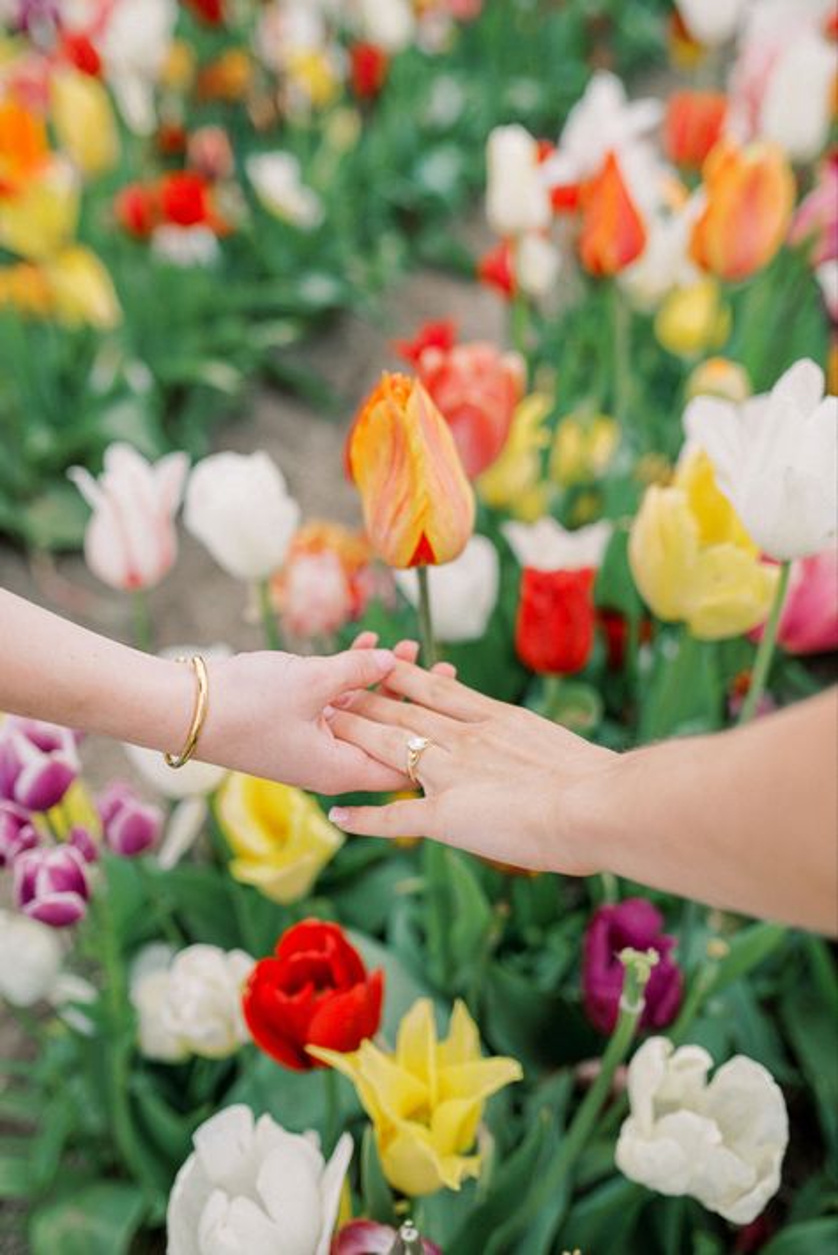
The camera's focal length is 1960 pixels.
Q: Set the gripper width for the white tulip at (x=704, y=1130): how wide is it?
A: 3.1 inches
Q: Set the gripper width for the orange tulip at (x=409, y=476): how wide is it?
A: 2.0 inches
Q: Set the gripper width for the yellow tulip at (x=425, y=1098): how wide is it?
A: 3.5 inches
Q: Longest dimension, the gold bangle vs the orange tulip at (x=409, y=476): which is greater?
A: the orange tulip
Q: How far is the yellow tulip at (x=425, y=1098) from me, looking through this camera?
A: 36.4 inches
